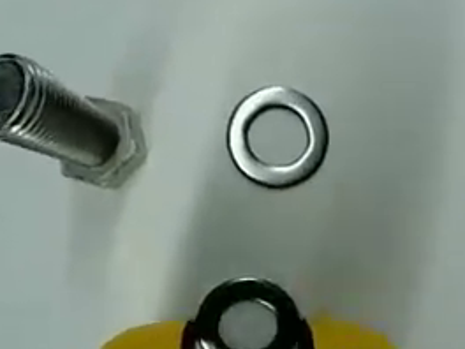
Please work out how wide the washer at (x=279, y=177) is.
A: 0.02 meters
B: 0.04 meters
B

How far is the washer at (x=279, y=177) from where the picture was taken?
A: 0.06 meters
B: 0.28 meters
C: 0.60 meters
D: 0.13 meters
D

